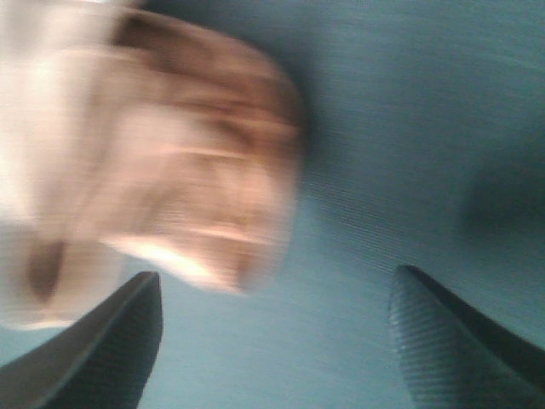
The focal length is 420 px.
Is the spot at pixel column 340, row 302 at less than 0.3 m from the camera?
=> yep
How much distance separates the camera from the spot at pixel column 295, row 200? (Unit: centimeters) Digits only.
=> 16.5
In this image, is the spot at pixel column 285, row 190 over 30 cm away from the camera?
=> nope
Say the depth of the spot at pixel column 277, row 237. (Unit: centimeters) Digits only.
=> 17.2
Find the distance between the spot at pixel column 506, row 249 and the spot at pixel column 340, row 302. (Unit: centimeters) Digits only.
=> 6.2
